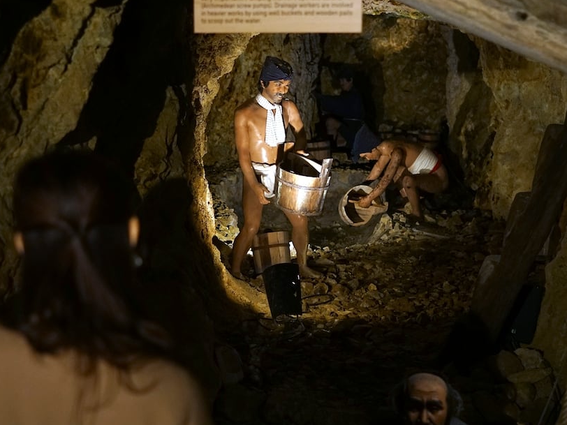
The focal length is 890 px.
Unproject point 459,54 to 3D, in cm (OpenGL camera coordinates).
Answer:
(269, 242, -1381)

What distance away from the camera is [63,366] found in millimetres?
1777

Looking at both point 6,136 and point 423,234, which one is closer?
point 6,136

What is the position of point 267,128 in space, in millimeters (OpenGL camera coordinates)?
(-177, 891, -9392)

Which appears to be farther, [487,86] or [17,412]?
[487,86]

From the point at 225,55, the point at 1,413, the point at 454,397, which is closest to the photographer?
the point at 1,413

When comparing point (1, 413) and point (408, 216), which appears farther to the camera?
point (408, 216)

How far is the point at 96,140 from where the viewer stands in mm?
5874

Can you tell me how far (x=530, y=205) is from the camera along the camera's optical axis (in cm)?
710

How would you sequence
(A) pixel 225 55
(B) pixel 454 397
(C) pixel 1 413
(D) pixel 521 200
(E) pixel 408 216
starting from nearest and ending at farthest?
(C) pixel 1 413, (B) pixel 454 397, (D) pixel 521 200, (A) pixel 225 55, (E) pixel 408 216

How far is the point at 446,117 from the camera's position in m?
17.0

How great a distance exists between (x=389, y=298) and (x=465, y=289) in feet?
2.66

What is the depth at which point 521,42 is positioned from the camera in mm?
4130

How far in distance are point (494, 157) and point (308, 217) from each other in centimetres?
271

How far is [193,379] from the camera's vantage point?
1876mm

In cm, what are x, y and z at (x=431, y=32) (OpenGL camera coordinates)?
(279, 342, -1710)

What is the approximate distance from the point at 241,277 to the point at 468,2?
5775mm

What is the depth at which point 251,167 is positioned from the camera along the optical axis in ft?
30.5

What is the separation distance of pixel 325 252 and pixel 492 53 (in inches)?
125

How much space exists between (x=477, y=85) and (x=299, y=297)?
6.37 meters

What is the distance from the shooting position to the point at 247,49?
1473 cm

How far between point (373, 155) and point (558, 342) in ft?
17.8

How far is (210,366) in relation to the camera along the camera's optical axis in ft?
22.6
